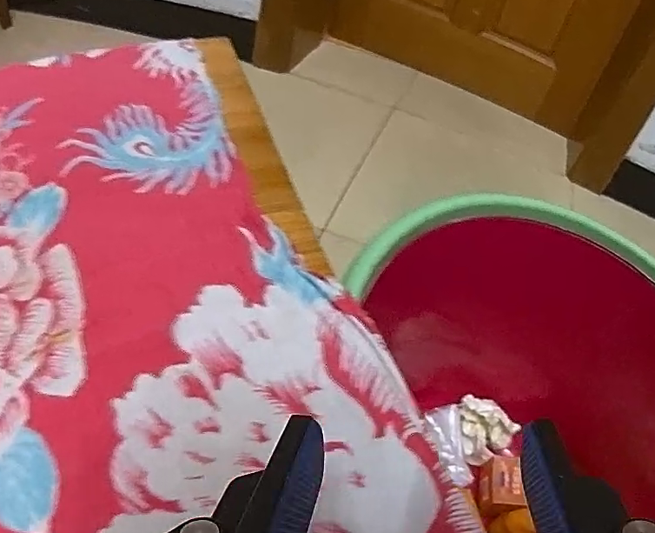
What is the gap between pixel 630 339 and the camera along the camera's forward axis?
1.079 ft

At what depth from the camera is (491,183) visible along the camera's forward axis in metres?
1.200

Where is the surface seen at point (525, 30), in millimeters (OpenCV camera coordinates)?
(504, -639, 1266)

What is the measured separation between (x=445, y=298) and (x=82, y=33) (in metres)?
1.540

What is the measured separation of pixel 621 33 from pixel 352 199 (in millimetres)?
835

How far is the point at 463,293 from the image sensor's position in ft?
1.168

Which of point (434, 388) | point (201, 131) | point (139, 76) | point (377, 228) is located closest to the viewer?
point (201, 131)

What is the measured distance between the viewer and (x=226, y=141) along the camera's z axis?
272 millimetres

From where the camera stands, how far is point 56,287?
20.7 cm

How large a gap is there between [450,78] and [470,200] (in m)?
1.275

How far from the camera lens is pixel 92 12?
1426 mm

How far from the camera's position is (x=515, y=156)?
4.240 feet

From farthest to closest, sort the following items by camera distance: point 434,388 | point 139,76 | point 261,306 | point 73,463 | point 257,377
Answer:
point 434,388 → point 139,76 → point 261,306 → point 257,377 → point 73,463

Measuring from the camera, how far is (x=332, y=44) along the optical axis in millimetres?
1510

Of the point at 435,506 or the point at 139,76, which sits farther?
the point at 139,76

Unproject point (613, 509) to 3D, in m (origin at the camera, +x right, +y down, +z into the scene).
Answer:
(0.048, 0.042, 0.076)

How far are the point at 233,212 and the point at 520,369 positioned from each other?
28.7 cm

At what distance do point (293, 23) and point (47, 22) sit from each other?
870 mm

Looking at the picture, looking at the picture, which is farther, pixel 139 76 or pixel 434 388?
pixel 434 388

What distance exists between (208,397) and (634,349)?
11.50 inches

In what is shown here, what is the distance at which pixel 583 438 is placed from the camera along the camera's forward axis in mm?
392

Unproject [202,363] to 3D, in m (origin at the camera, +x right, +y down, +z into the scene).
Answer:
(-0.047, 0.035, 0.195)

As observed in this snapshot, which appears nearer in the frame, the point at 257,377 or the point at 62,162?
the point at 257,377
